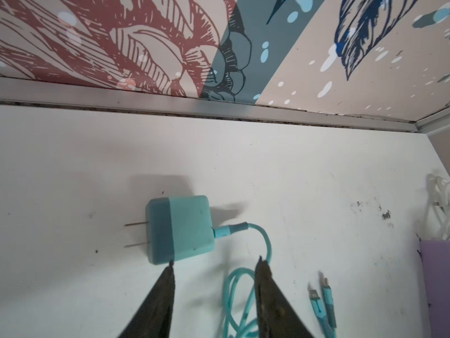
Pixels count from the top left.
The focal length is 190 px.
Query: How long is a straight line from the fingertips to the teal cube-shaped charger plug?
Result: 47 mm from the fingertips.
